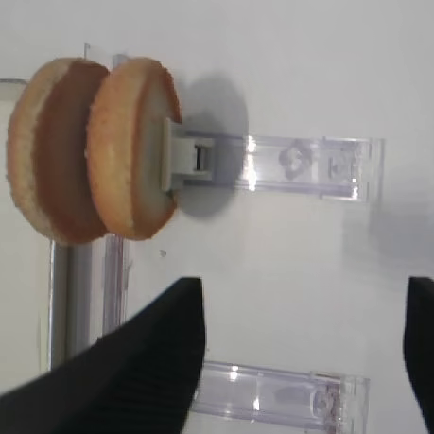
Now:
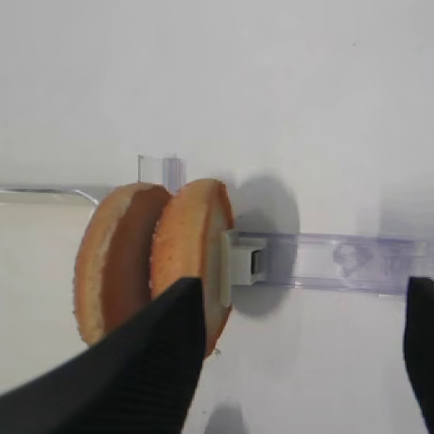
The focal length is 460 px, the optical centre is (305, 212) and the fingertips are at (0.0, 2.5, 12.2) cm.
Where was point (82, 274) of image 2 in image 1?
[14, 133]
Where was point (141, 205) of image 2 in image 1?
[79, 78]
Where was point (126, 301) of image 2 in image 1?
[61, 169]
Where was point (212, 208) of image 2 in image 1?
[152, 82]
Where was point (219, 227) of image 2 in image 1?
[163, 112]
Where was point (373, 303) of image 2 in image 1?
[316, 205]
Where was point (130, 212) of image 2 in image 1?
[67, 80]
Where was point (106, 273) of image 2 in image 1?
[39, 134]
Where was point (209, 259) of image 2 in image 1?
[147, 134]
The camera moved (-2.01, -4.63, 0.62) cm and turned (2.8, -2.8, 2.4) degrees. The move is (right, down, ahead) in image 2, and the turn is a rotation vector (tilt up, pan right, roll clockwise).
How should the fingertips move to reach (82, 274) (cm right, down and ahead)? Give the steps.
Same point in image 1: (14, 133)
Lens distortion: small
With the camera's turn undone = (14, 133) rotated by (-2.8, 2.8, -2.4) degrees = (44, 169)
Parallax in y = 169 − 274 = -105 px
Pixels from centre = 169 − 212 = -43 px
Depth = (focal length × move down − pixels from centre × move ahead) / parallax = (460 × (-4.63) − (-43) × 0.62) / (-105) = (-2129.8 − (-26.66)) / (-105) = -2103.14 / (-105) = 20.0 cm
Right of the camera = (x − centre x) × depth / focal length = (82 − 305) × 20.0 / 460 = -9.7 cm
Down from the camera = (y − centre y) × depth / focal length = (274 − 212) × 20.0 / 460 = 2.7 cm
From the fingertips = (right, down, depth) − fingertips = (-9.7, 2.7, 20.0) − (0.0, 2.5, 12.2) = (-9.7, 0.2, 7.8) cm
Is that point where the fingertips would close? no
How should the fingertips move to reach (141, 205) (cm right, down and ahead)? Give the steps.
Same point in image 1: (79, 78)
Lens distortion: small
With the camera's turn undone = (79, 78) rotated by (-2.8, 2.8, -2.4) degrees = (104, 113)
Parallax in y = 113 − 205 = -92 px
Pixels from centre = 113 − 212 = -99 px
Depth = (focal length × move down − pixels from centre × move ahead) / parallax = (460 × (-4.63) − (-99) × 0.62) / (-92) = (-2129.8 − (-61.38)) / (-92) = -2068.42 / (-92) = 22.5 cm
Right of the camera = (x − centre x) × depth / focal length = (141 − 305) × 22.5 / 460 = -8.0 cm
Down from the camera = (y − centre y) × depth / focal length = (205 − 212) × 22.5 / 460 = -0.3 cm
From the fingertips = (right, down, depth) − fingertips = (-8.0, -0.3, 22.5) − (0.0, 2.5, 12.2) = (-8.0, -2.8, 10.3) cm
Is that point where the fingertips would close? no
